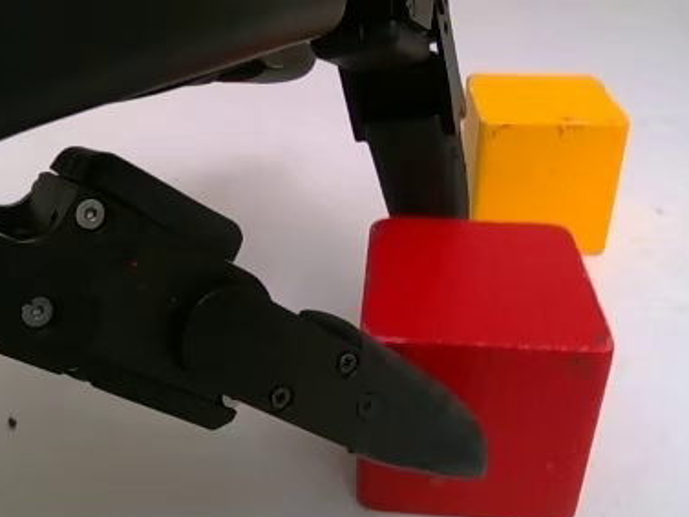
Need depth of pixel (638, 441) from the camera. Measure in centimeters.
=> 19.4 centimeters or so.
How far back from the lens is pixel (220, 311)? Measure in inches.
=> Around 3.7 inches.
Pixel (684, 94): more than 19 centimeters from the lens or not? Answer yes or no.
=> yes
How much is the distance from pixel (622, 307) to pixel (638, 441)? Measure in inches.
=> It's about 2.0 inches.
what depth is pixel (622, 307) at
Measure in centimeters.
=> It's roughly 23.3 centimeters from the lens.
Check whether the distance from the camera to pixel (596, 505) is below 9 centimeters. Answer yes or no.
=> no
